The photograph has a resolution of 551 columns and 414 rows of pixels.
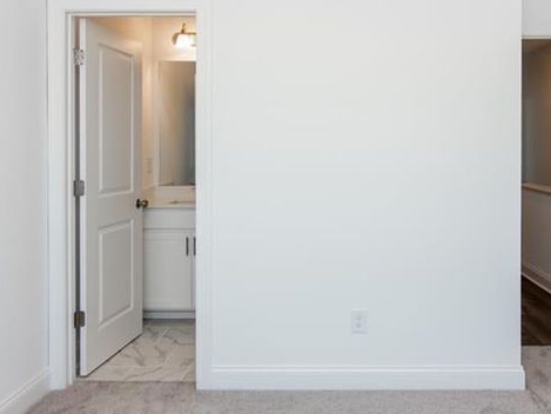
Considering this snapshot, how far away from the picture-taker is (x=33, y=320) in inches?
112

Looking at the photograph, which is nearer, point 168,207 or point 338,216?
point 338,216

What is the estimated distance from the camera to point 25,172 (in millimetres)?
2694

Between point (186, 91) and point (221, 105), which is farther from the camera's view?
point (186, 91)

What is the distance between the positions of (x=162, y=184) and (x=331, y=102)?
1.98 meters

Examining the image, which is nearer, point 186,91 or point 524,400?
point 524,400

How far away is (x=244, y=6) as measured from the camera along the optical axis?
8.85 feet

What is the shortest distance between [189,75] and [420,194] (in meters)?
2.27

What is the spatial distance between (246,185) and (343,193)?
494 mm

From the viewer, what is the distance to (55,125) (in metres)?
2.86

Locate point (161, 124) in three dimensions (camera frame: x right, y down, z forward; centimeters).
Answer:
(-86, -64, 426)

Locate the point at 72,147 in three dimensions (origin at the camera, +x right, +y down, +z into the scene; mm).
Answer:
(-1035, -316, 2929)

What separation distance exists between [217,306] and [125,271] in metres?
0.92

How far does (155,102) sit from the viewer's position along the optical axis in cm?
424

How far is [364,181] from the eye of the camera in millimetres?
2728

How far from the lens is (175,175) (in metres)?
4.28

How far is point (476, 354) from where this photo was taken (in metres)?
2.76

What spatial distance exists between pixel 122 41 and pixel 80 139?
29.5 inches

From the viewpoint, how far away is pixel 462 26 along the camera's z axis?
102 inches

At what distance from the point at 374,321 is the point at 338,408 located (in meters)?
0.44

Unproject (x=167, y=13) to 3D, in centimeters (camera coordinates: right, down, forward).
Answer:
(-55, -99, 278)
